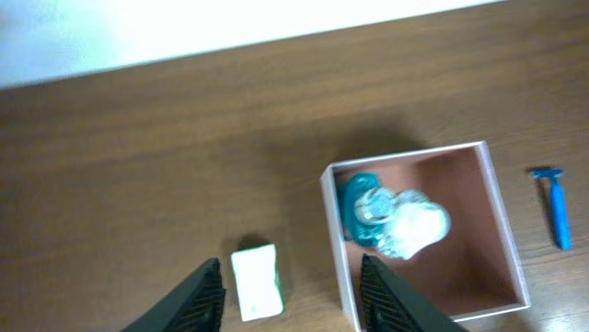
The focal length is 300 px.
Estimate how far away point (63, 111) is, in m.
0.467
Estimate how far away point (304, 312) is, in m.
0.410
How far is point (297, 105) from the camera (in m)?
0.467
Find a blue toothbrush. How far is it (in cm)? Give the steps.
Location: (550, 174)
Endpoints: (546, 170), (570, 236)
Size in pixels = √((570 - 546)² + (236 - 170)²) = 70 px
Actual size ≈ 10.1 cm
Depth = focal length × actual size / size in pixels = 300 × 10.1 / 70 = 43.3 cm
